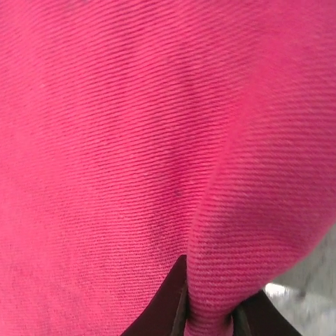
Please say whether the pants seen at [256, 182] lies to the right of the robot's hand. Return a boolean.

true

